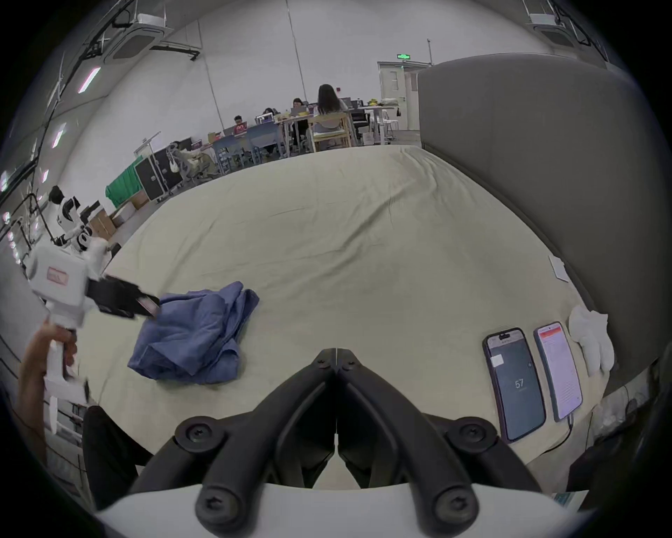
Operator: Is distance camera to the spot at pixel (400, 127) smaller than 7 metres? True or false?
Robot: True.
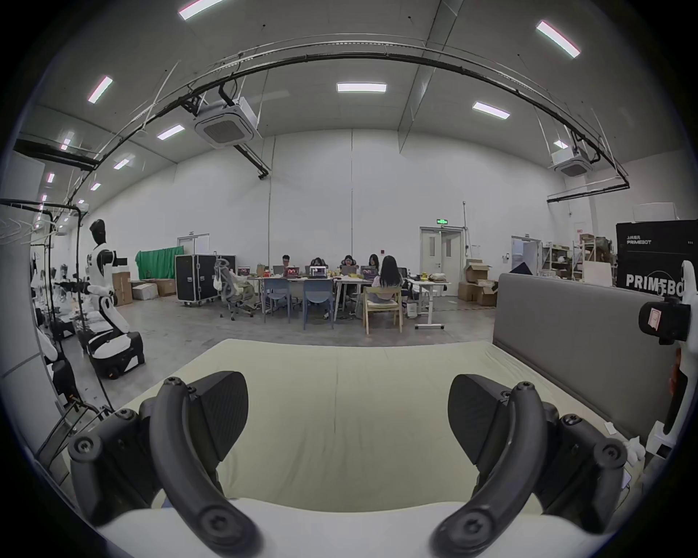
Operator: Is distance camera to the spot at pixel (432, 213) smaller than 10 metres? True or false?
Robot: True.
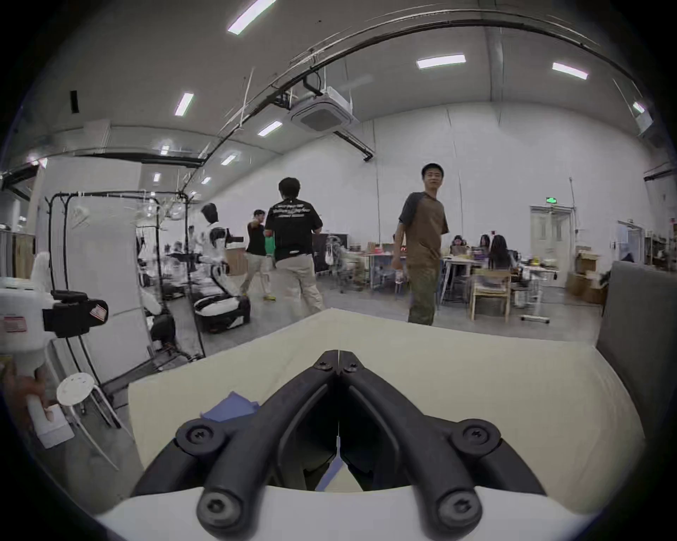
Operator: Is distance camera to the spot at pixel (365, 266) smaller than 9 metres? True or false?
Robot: True.
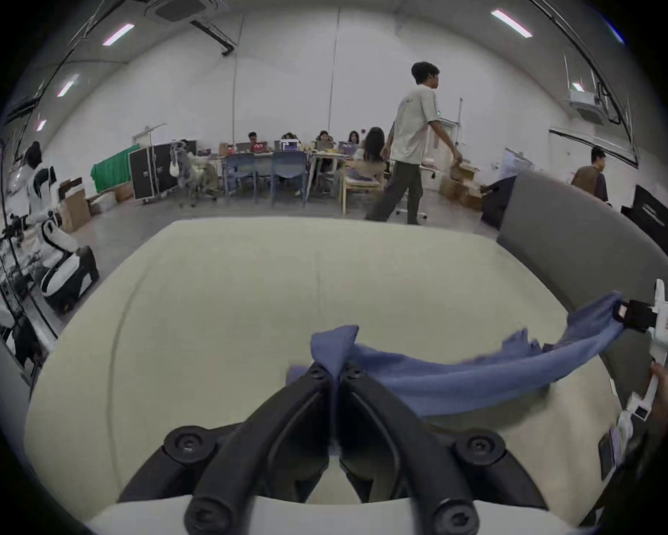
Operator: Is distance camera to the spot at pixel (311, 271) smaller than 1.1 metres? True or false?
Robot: True.
